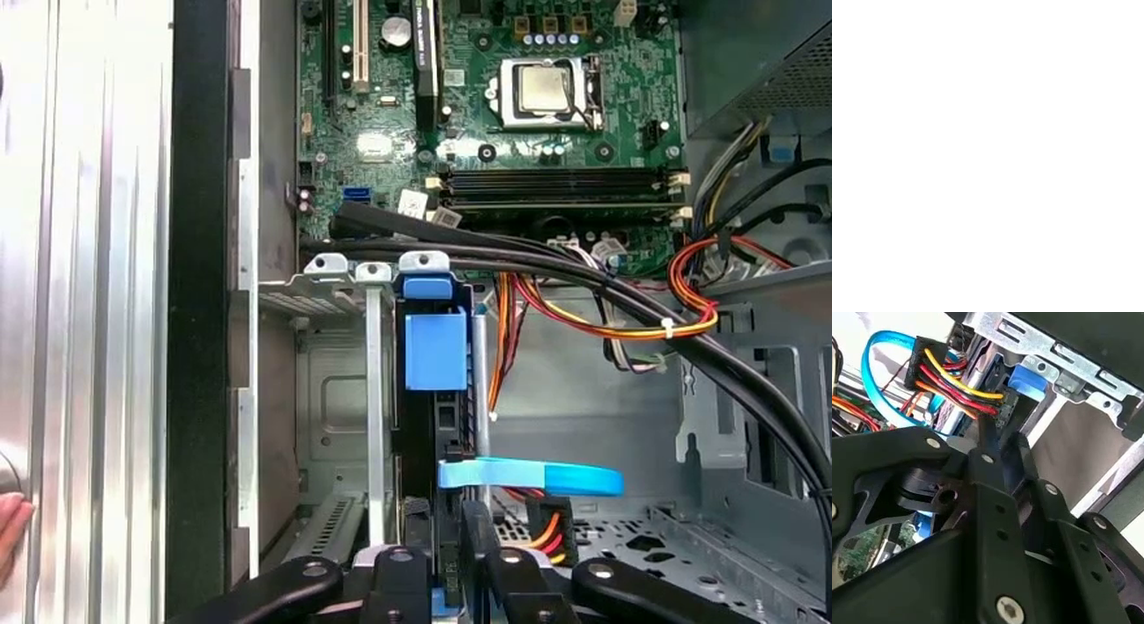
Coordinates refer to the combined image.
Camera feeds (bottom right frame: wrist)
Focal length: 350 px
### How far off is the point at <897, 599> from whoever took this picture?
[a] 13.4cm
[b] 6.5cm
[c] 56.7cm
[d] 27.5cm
[b]

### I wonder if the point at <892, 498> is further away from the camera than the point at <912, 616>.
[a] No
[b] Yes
[b]

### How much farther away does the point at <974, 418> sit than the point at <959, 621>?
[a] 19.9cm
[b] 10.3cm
[b]

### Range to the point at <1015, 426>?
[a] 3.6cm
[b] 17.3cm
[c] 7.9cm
[b]

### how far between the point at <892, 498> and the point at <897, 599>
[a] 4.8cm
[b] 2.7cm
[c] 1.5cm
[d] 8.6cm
[a]

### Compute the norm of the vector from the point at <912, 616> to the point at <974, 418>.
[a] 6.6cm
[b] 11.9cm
[b]

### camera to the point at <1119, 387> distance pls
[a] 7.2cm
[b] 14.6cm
[b]

